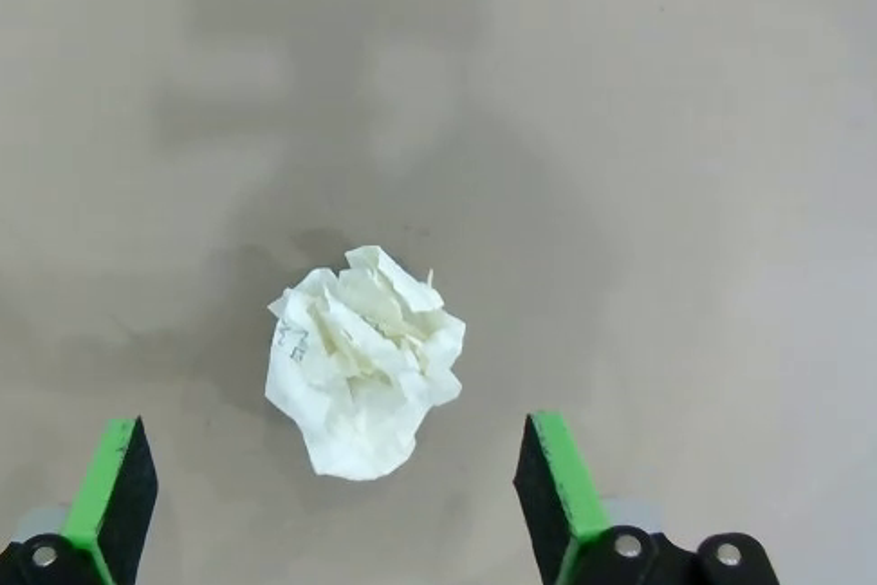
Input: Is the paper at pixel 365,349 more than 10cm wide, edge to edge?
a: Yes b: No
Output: b
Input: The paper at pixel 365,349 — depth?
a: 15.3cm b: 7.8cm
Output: a
